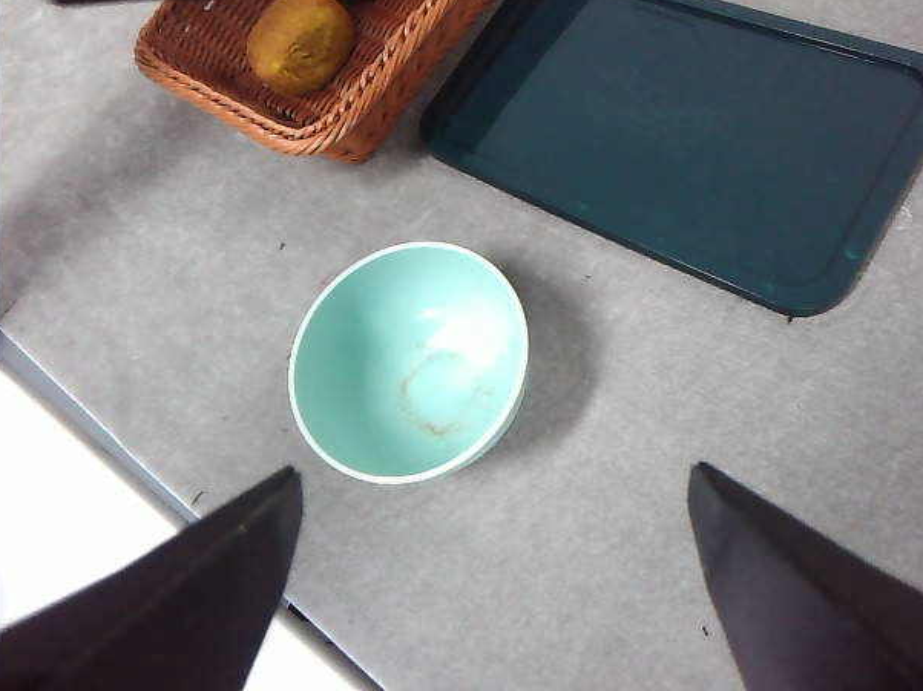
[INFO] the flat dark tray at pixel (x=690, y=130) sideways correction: right 110 mm
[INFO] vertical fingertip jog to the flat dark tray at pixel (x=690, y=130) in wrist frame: up 31 mm
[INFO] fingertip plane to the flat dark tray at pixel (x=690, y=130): 299 mm
